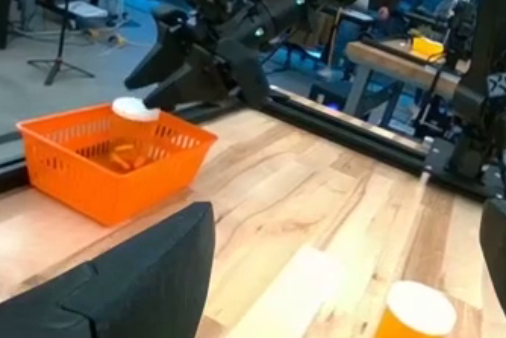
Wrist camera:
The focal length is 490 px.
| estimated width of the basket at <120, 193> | 15.4cm |
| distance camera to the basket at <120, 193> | 37.9cm |
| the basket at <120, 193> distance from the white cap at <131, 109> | 11.6cm |
